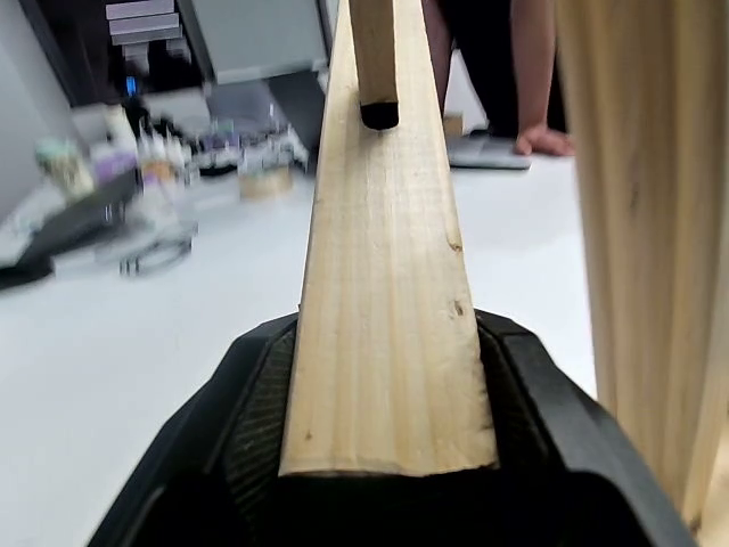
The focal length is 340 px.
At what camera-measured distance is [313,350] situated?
0.236 feet

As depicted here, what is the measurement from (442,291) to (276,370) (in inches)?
1.58

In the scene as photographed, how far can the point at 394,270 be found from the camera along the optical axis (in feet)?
0.27

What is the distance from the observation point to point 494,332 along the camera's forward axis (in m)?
0.07

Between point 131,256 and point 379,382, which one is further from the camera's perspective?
point 131,256

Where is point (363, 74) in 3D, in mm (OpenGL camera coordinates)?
(-3, 62, -97)

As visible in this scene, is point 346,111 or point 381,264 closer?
point 381,264

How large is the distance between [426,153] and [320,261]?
46 mm

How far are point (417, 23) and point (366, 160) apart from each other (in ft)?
0.24

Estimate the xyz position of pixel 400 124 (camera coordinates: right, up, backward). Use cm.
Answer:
(0.7, 5.2, -10.6)

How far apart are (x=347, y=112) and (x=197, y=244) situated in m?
0.49

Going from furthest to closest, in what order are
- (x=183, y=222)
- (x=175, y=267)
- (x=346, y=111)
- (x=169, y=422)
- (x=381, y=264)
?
(x=183, y=222) > (x=175, y=267) > (x=346, y=111) > (x=381, y=264) > (x=169, y=422)

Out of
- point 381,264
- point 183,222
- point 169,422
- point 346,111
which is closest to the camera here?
point 169,422

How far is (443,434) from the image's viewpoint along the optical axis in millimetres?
64

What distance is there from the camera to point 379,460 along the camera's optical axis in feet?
0.20

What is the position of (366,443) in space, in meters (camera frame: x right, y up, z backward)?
(-0.002, -0.026, -0.062)

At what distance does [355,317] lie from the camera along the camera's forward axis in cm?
7.7

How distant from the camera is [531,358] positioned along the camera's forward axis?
6.6 cm

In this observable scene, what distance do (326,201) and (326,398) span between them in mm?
54

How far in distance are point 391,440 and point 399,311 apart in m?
0.03

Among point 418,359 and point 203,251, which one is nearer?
point 418,359

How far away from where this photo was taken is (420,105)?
0.11 metres

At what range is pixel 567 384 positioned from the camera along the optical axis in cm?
6.1
